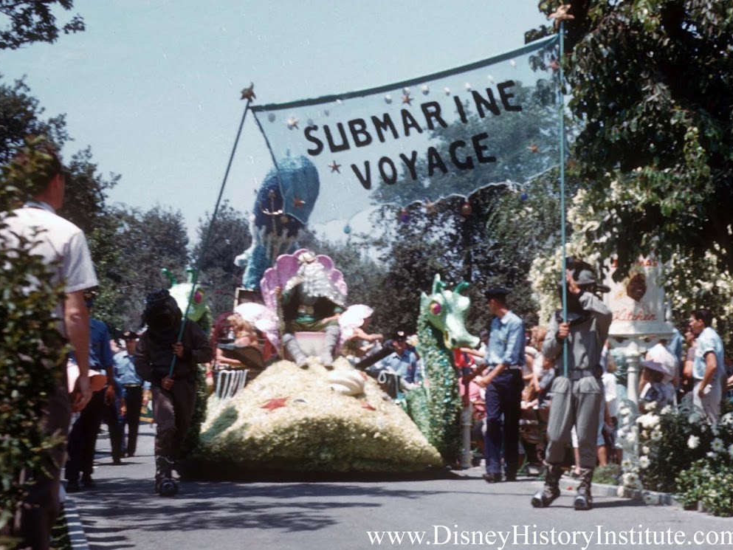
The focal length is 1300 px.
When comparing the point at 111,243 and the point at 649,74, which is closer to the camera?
the point at 649,74

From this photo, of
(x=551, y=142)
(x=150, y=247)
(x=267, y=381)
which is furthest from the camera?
(x=150, y=247)

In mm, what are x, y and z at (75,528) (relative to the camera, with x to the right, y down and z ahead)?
(-1906, 1664, 8495)

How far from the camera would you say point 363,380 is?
13047mm

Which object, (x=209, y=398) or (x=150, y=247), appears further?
(x=150, y=247)

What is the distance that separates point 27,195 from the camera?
3712 mm

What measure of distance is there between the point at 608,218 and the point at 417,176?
6.99 feet

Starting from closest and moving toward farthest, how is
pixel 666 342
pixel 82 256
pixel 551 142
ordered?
pixel 82 256, pixel 551 142, pixel 666 342

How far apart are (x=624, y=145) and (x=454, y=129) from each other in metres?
1.57

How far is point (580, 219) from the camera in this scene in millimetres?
26214

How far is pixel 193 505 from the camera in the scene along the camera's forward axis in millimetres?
10317

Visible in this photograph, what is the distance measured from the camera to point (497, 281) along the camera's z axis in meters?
42.4

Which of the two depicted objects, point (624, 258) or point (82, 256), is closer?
point (82, 256)

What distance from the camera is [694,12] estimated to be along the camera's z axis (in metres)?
10.9

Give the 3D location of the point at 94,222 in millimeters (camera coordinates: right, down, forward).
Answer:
(-6863, -1321, 32670)

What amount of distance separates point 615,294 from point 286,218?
6.27 metres

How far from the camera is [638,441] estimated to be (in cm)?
1146

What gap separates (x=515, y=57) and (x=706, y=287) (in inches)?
657

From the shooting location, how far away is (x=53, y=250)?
5.08m

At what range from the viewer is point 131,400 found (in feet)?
61.0

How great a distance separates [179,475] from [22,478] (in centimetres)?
836

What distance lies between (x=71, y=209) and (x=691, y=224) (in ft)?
64.8

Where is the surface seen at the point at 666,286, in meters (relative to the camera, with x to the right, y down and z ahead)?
(4.79, 0.18, 20.68)
